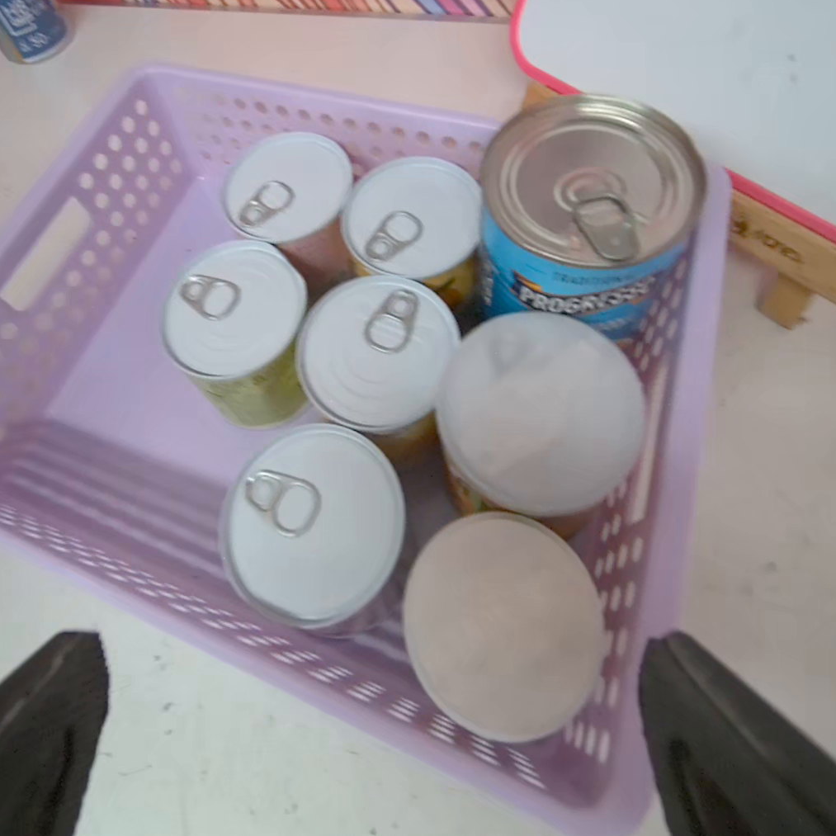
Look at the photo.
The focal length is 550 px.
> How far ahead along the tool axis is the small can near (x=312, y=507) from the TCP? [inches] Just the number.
4.6
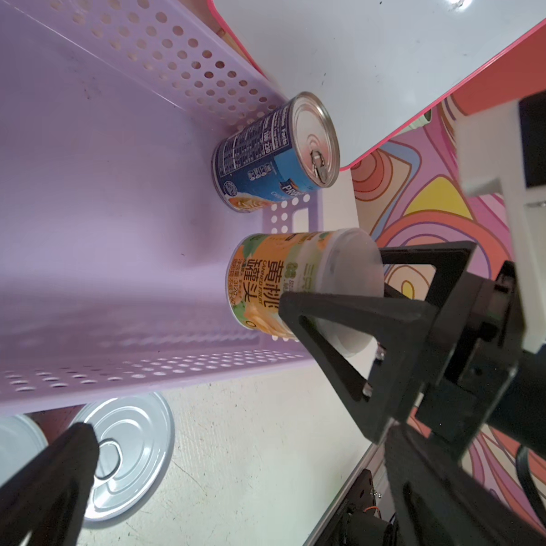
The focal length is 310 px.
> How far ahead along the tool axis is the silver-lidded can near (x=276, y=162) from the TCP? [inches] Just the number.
9.2
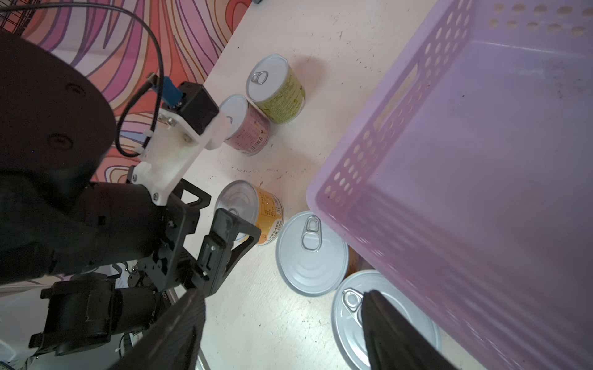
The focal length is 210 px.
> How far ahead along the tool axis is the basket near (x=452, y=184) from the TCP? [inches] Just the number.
5.1
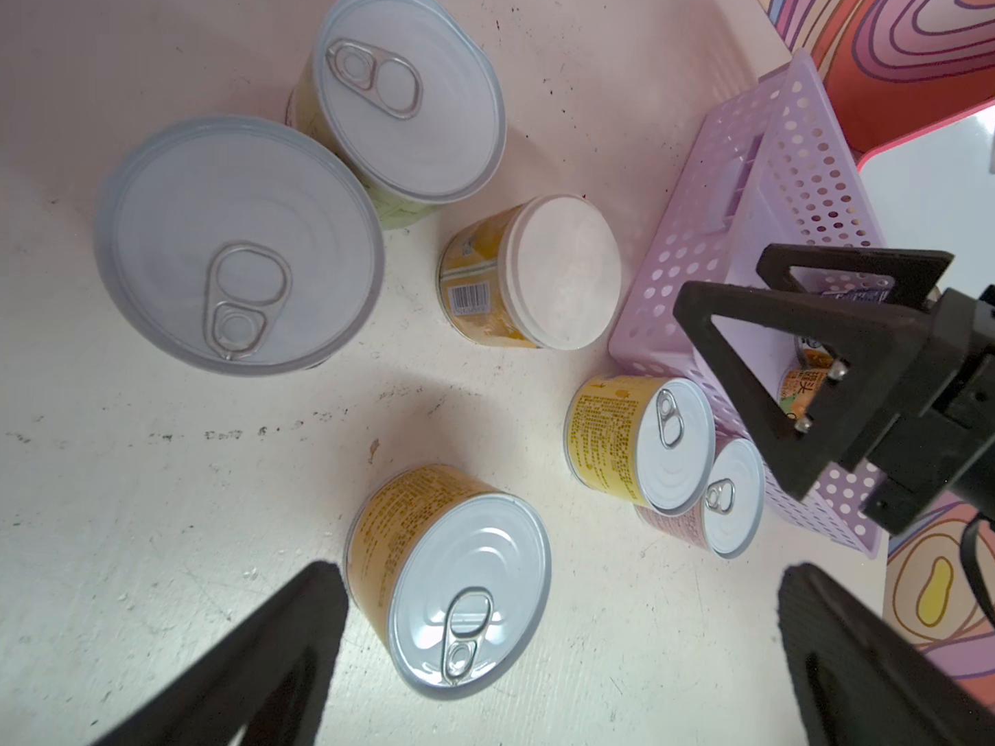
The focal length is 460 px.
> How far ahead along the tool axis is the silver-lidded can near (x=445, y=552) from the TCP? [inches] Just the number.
2.5
